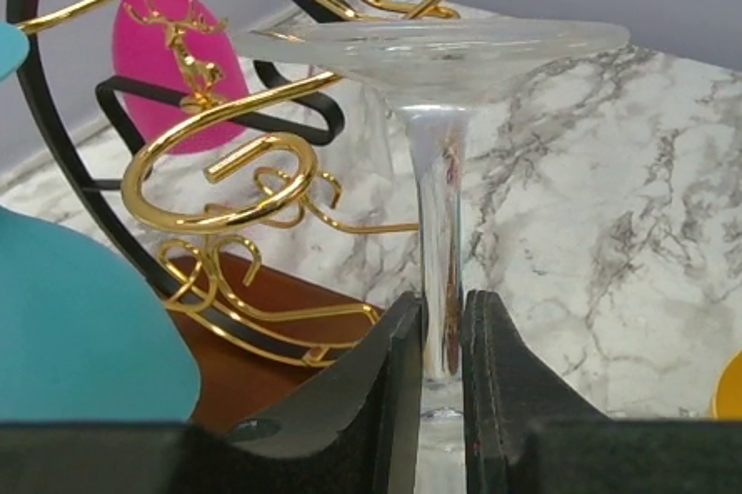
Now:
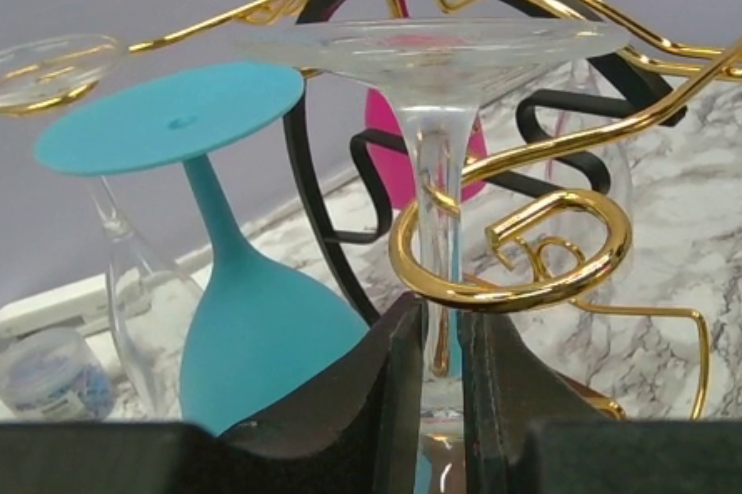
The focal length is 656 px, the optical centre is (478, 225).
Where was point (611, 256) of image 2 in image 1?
[303, 178]
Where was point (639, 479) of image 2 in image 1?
on the gripper
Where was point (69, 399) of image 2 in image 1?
out of view
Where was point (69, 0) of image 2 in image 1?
out of view
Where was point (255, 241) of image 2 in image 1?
[3, 197]
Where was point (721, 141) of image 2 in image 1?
hidden
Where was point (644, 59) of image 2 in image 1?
[350, 13]
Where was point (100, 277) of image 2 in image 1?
out of view
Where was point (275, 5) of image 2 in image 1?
out of view
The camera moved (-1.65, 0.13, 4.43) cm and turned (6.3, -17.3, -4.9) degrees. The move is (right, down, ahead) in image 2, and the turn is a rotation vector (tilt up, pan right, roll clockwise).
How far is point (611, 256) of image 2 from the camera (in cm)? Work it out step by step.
In image 1: (303, 178)
Lens distortion: small
Without the rotation = (303, 178) rotated by (-6.3, 17.3, 4.9) degrees = (507, 245)
Parallax in x = 507 - 611 = -104 px
Pixels from centre = 507 - 478 = 29 px
Depth = (focal length × move right - pixels from centre × move ahead) / parallax = (656 × (-1.65) - 29 × 4.43) / (-104) = (-1082.4 - 128.47) / (-104) = -1210.87 / (-104) = 11.6 cm
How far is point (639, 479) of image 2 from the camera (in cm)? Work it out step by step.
In image 1: it moves with the camera, so can't triangulate
Depth ≈ 3.2 cm
